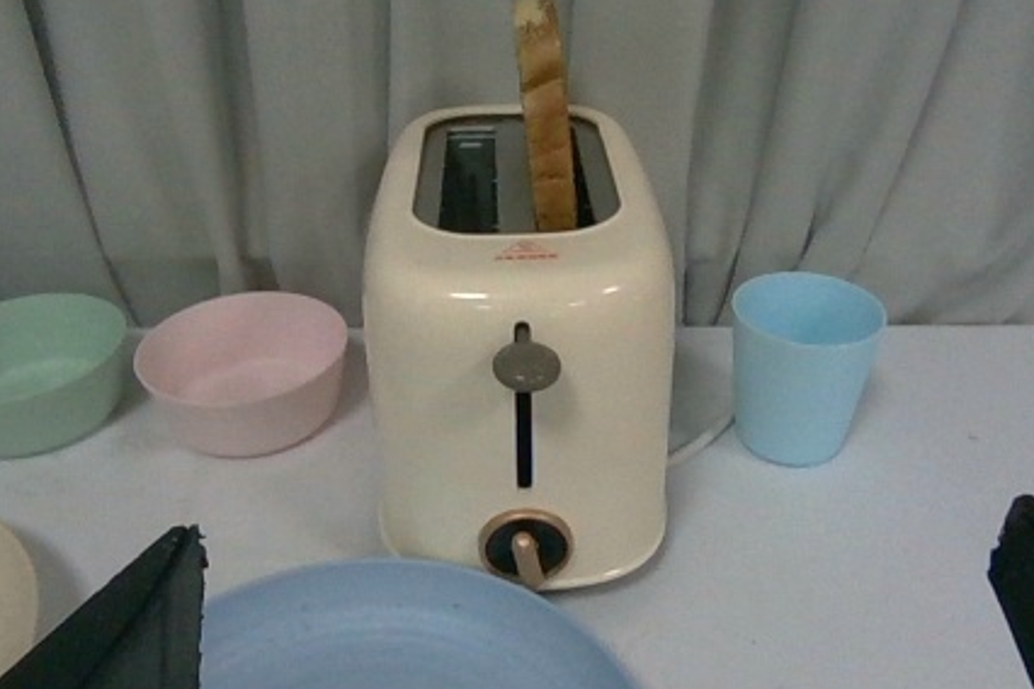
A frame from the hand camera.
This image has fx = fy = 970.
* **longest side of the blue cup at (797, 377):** 10.3 centimeters.
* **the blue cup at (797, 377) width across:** 6.6 centimeters.
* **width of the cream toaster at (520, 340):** 12.0 centimeters.
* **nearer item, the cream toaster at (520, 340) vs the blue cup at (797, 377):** The cream toaster.
